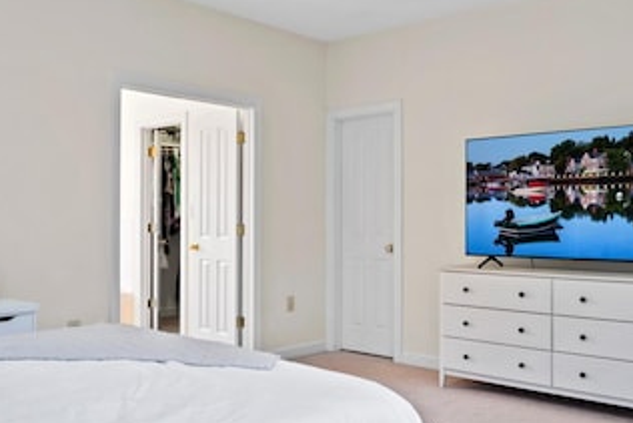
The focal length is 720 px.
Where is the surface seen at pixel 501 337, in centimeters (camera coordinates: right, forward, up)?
(110, 441, -76)

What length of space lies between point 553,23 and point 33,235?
3.40m

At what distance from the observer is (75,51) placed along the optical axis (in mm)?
4059

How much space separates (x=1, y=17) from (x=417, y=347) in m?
3.50

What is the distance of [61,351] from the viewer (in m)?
2.23

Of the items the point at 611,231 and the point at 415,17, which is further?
the point at 415,17

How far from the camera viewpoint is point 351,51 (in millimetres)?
5642

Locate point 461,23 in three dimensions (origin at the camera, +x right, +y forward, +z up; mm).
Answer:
(981, 5042, 1286)

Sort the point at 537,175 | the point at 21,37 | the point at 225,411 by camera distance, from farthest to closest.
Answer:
the point at 537,175 > the point at 21,37 > the point at 225,411

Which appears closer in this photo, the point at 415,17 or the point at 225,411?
the point at 225,411

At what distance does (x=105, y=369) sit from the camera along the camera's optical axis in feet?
6.75

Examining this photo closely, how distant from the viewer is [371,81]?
18.1 ft

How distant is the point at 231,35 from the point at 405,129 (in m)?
1.42

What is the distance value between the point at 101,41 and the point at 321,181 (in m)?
2.15

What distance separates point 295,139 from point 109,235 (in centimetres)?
184

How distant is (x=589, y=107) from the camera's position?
4.53 meters

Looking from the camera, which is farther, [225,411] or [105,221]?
[105,221]

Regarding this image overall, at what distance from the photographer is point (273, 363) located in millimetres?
2173

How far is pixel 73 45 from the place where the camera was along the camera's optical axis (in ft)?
13.3

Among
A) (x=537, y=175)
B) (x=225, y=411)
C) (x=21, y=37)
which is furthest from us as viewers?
(x=537, y=175)

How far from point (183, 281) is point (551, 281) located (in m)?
2.86

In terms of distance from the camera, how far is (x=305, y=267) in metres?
5.59

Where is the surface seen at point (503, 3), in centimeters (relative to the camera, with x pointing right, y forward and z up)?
(121, 482, 135)
